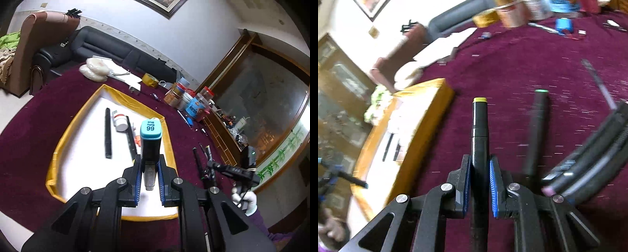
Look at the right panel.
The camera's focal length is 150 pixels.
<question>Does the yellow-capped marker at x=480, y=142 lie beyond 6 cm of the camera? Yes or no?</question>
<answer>Yes</answer>
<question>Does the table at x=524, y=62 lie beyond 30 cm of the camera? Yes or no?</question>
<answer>No</answer>
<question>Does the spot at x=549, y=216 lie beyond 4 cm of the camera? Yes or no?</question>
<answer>Yes</answer>
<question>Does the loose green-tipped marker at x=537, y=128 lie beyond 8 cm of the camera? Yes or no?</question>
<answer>Yes</answer>
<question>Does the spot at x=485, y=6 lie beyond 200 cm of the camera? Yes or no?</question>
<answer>No</answer>
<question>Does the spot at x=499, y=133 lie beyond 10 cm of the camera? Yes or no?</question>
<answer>Yes</answer>
